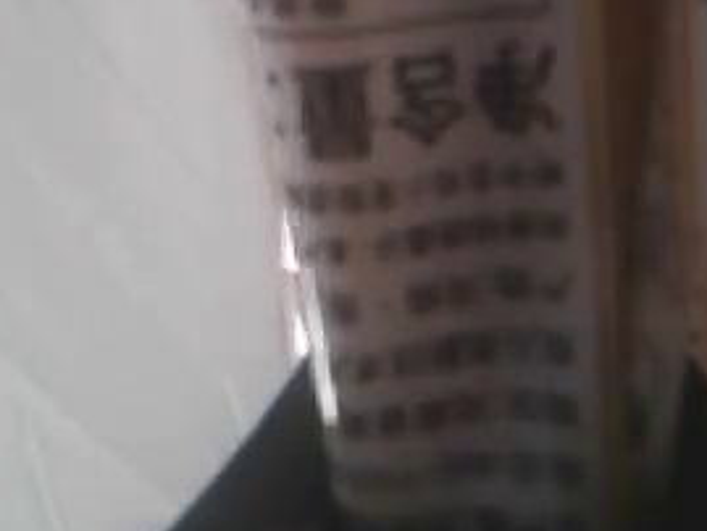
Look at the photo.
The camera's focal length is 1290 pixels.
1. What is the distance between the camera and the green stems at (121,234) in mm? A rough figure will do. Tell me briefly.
I can't find the green stems in this picture.
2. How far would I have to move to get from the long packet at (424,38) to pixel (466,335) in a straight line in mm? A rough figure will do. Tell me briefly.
19 millimeters
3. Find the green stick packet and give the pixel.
I don't see the green stick packet anywhere in the frame.
